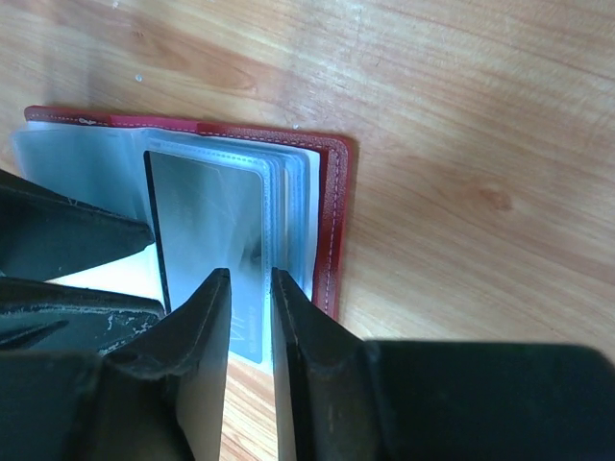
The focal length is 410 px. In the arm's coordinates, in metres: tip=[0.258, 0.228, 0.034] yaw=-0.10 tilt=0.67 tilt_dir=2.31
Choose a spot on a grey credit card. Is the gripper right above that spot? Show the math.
Grey credit card: pixel (204, 194)
Where the gripper would land: (245, 267)
Error right in the image ≈ -0.018 m
Error up in the image ≈ 0.026 m
Image right, in the arm's axes = (cos(yaw), sin(yaw)) = (cos(-0.10), sin(-0.10)) = (0.995, -0.100)
Image up, in the arm's axes = (-sin(yaw), cos(yaw)) = (0.100, 0.995)
Move = error right × image right + error up × image up = -0.018 × (0.995, -0.100) + 0.026 × (0.100, 0.995) = (-0.015, 0.028) m
New position = tip + move = (0.258, 0.228) + (-0.015, 0.028) = (0.243, 0.256) m
Length of the move = √((-0.015)² + 0.028²) = 0.032 m
Lined up (within 0.02 m)? 0.032 ≥ 0.02, so no
